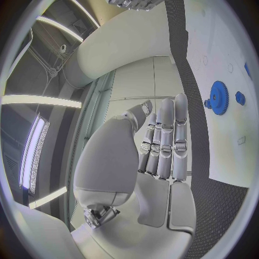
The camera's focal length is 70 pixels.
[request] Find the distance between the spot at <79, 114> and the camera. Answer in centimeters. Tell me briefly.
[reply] About 146.4 cm from the camera.
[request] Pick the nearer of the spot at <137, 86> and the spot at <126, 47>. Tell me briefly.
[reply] Going with the spot at <126, 47>.
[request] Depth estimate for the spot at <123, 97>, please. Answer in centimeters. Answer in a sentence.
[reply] It's 130.4 cm away.
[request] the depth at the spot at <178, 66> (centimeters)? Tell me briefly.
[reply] Somewhere near 33.7 cm.
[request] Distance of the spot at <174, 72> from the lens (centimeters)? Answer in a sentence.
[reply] I'd say 107.3 cm.
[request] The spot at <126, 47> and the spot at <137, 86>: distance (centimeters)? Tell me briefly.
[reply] Roughly 57.9 cm.
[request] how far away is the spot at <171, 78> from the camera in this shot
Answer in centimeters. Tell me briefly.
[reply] 107.5 cm.
